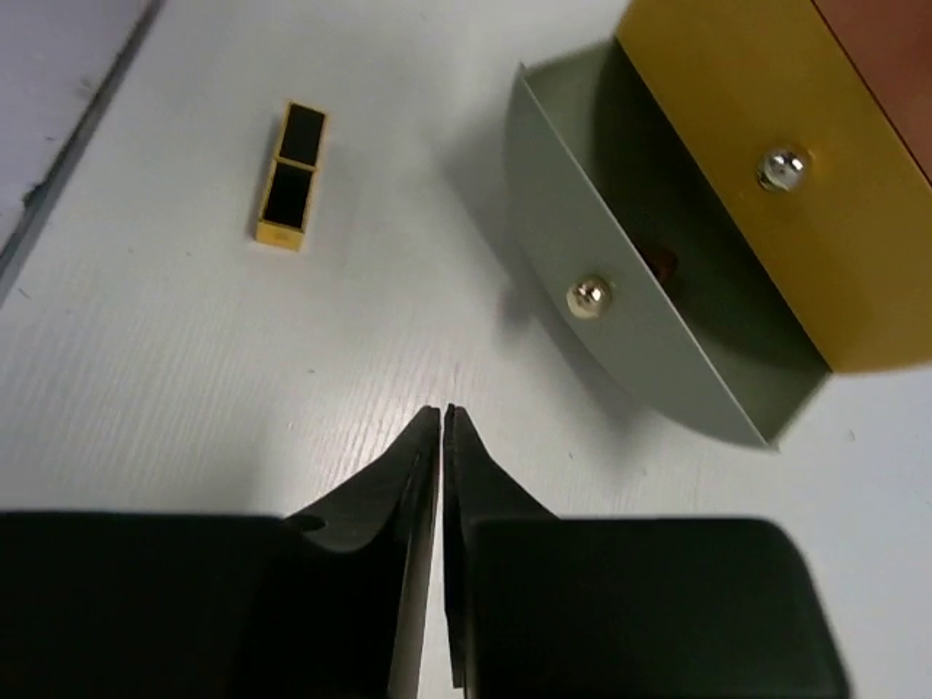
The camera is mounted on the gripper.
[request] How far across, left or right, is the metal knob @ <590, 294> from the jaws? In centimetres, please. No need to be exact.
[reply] Probably 7 centimetres to the right.
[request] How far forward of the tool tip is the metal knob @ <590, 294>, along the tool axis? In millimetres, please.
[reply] About 124 millimetres along the axis.
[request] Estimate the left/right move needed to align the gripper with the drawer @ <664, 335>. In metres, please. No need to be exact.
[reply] Around 0.10 metres to the right.
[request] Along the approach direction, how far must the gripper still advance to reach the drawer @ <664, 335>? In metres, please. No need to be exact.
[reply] Around 0.10 metres forward.
